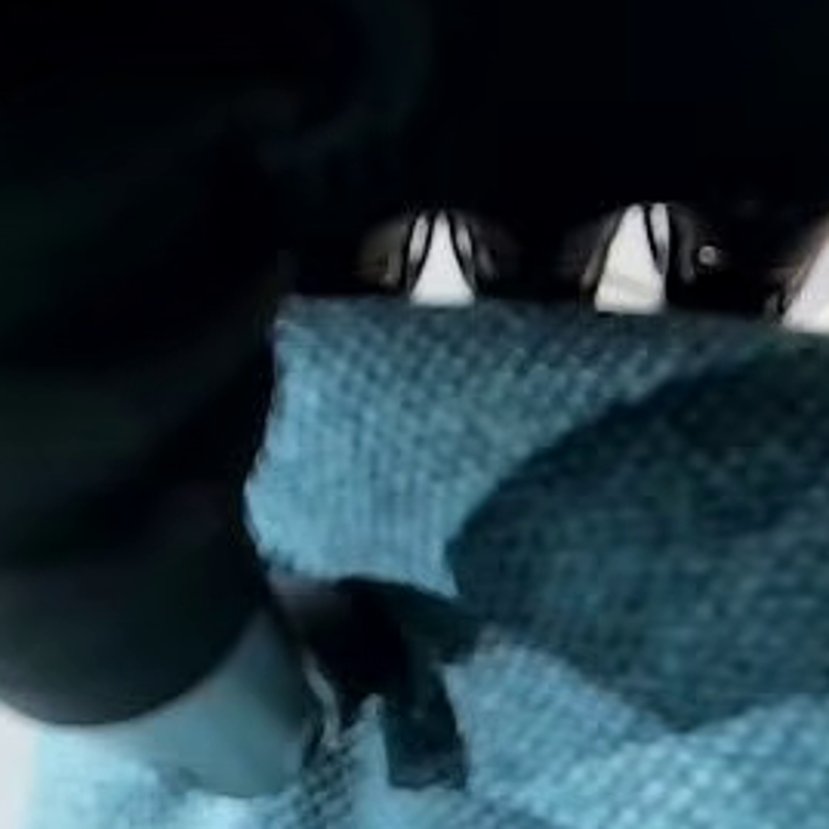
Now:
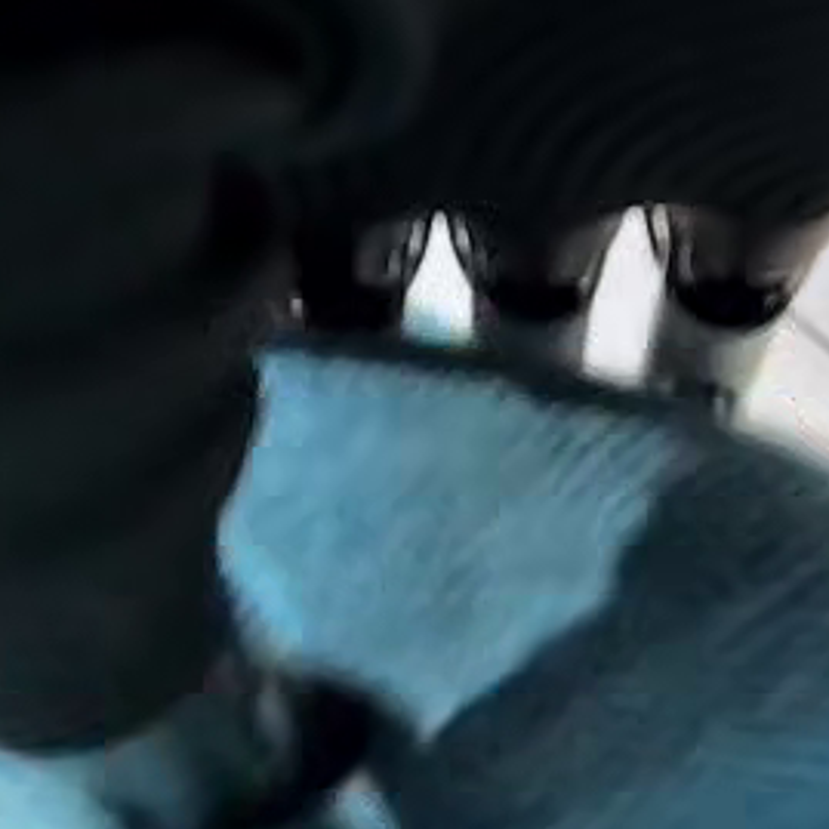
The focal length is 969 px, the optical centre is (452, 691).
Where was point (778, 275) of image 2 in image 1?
on the gripper
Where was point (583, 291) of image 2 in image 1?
on the gripper
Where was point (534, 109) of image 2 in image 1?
on the gripper
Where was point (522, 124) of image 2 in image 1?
on the gripper
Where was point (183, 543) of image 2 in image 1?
on the gripper
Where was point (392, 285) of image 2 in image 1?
on the gripper
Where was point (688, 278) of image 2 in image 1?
on the gripper
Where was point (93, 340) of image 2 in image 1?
on the gripper
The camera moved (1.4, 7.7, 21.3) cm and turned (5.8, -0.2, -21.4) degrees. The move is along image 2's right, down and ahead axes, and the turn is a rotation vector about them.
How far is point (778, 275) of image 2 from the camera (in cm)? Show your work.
Match in image 1: it moves with the camera, so can't triangulate
Depth ≈ 9.0 cm
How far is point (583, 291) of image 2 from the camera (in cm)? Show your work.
Match in image 1: it moves with the camera, so can't triangulate
Depth ≈ 10.0 cm
